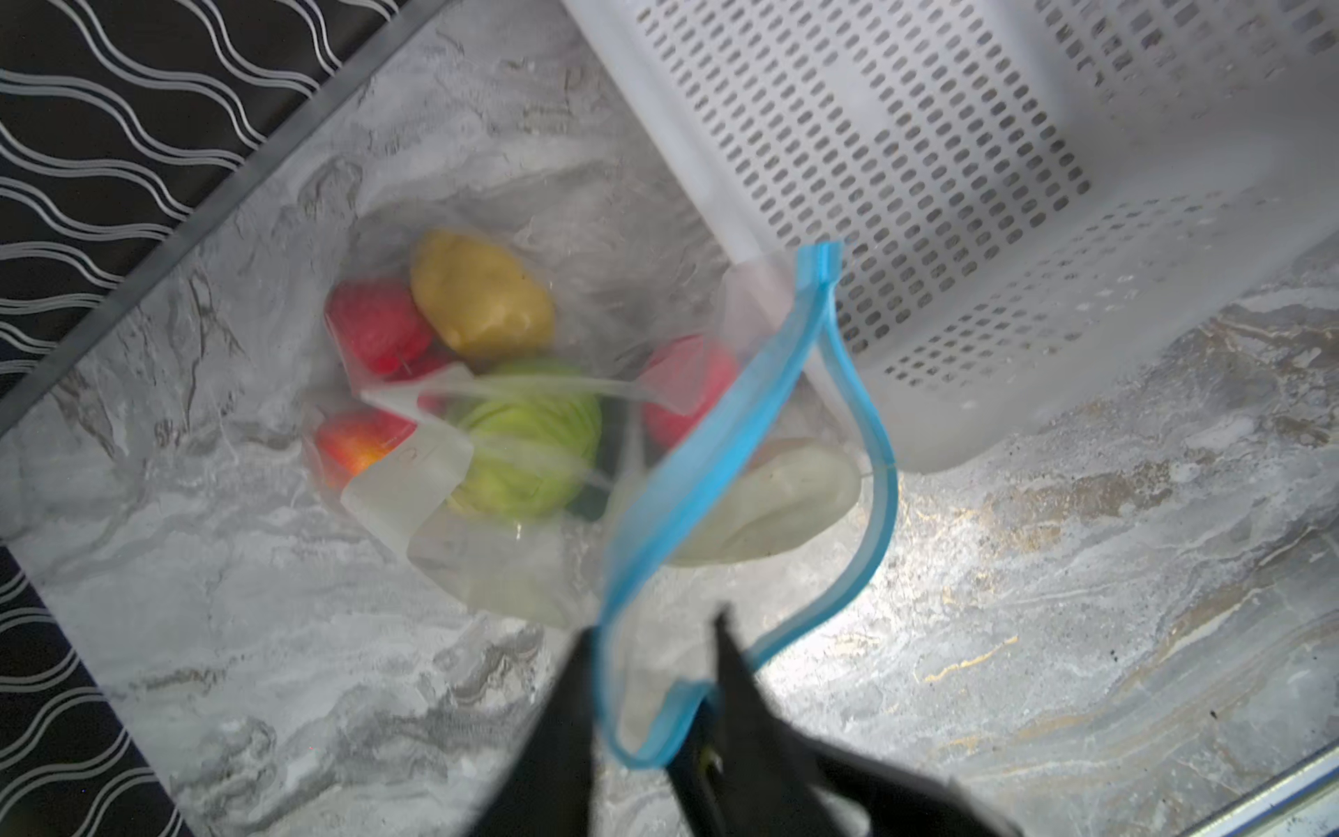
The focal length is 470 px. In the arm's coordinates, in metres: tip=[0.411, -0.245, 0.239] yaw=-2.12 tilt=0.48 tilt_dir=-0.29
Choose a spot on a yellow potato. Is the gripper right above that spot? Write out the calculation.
Yellow potato: pixel (485, 306)
Going straight down, the gripper lands at: (696, 470)
Error right in the image ≈ -0.122 m
Error up in the image ≈ 0.099 m
Image right, in the arm's axes = (cos(yaw), sin(yaw)) = (cos(-2.12), sin(-2.12)) = (-0.522, -0.853)
Image up, in the arm's axes = (-sin(yaw), cos(yaw)) = (0.853, -0.522)
Move = error right × image right + error up × image up = -0.122 × (-0.522, -0.853) + 0.099 × (0.853, -0.522) = (0.148, 0.052) m
Goal = tip + move = (0.411, -0.245) + (0.148, 0.052) = (0.559, -0.193) m
Length of the move = √(0.148² + 0.052²) = 0.157 m
Lined up (within 0.02 m)? 0.157 ≥ 0.02, so no
